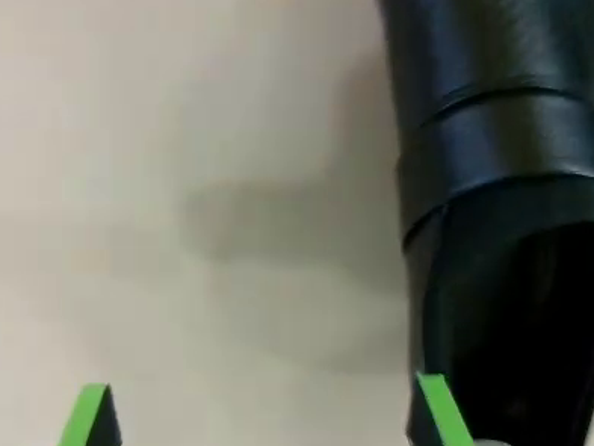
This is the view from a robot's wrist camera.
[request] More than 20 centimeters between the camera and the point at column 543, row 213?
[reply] no
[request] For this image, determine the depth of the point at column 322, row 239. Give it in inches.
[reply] Looks like 9.2 inches.
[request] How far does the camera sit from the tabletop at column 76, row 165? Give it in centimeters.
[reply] 22.6 centimeters from the camera.
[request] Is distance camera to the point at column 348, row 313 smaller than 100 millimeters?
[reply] no
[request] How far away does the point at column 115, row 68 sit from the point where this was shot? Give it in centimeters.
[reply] It's roughly 20.9 centimeters from the lens.
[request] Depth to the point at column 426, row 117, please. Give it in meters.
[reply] Its depth is about 0.146 meters.
